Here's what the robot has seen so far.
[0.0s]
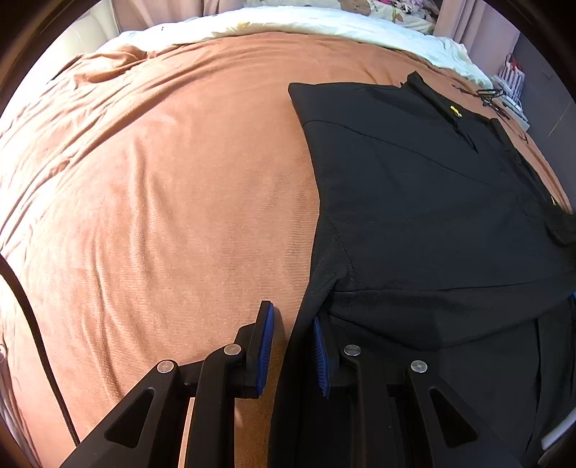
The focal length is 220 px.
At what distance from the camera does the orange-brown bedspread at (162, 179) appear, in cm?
16.4
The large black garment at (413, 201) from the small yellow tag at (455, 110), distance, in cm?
31.8
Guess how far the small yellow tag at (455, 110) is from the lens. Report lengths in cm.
25.5
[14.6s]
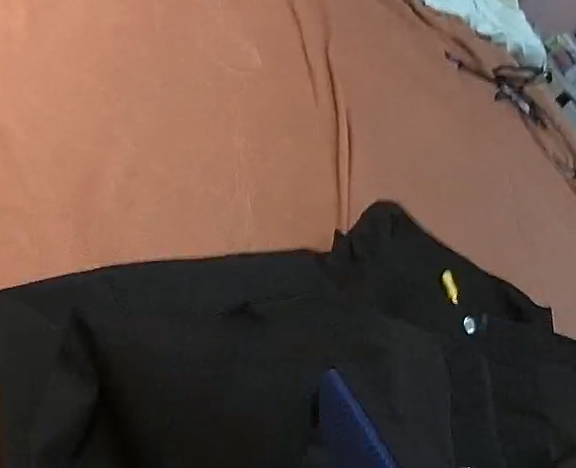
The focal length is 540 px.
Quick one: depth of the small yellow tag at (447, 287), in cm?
39.3
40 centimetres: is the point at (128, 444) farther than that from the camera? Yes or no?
No.
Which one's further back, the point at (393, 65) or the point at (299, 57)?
point at (393, 65)
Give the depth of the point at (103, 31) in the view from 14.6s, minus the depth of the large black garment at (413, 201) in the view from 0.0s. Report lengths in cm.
20.7
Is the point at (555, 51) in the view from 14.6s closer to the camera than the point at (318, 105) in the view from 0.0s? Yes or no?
No.
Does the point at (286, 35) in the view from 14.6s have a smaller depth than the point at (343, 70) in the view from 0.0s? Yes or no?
No.
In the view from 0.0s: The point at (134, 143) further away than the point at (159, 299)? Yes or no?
Yes.
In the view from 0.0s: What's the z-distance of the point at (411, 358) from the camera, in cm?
10.5
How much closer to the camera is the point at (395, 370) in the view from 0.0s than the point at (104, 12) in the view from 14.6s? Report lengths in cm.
30.4
